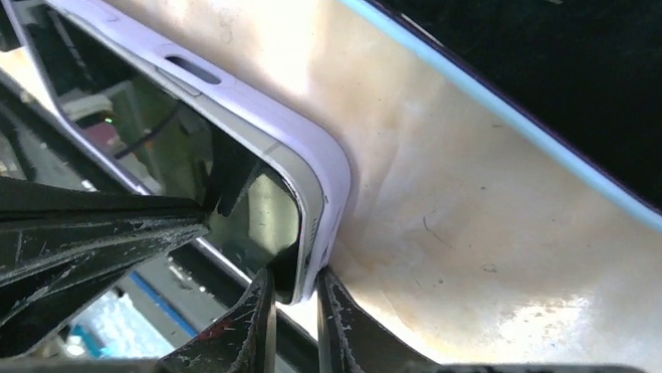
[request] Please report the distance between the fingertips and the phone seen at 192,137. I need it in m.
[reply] About 0.057 meters.
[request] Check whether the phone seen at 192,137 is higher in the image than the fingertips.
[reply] Yes.
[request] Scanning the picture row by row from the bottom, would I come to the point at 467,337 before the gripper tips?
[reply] Yes.
